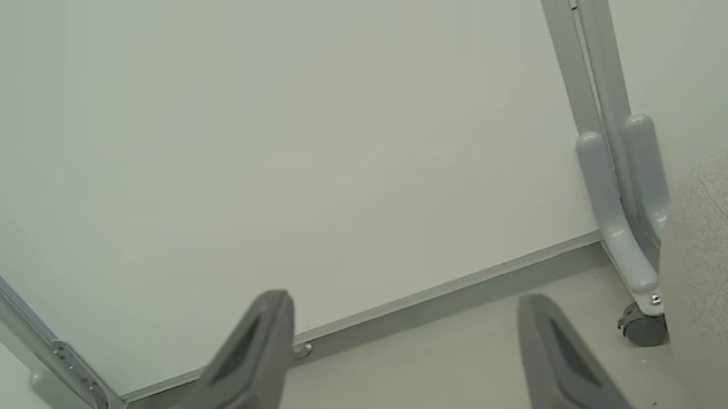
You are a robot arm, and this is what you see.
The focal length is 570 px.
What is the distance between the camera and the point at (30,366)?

0.893 m

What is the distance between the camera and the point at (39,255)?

0.934 m

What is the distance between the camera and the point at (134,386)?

1.052 m

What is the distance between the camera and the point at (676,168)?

0.800 m

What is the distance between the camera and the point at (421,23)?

0.750 m

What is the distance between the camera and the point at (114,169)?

0.863 m

